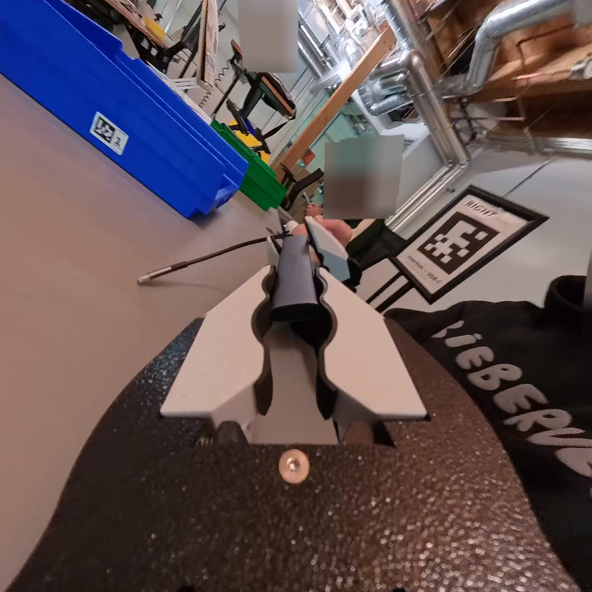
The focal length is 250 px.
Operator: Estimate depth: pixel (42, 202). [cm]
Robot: About 21.7cm.
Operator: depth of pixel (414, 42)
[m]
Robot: About 2.826m.
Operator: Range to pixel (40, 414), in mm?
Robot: About 128mm.
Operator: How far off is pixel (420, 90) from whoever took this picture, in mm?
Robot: About 2967mm.
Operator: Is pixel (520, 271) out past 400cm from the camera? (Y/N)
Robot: N.
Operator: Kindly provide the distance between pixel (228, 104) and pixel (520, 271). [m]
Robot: About 2.767m.
